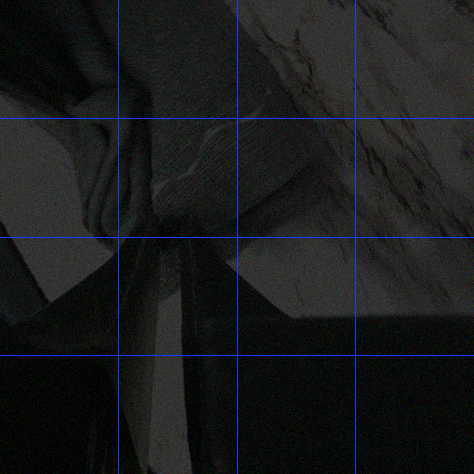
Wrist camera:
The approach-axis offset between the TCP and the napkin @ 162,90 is 31 mm.
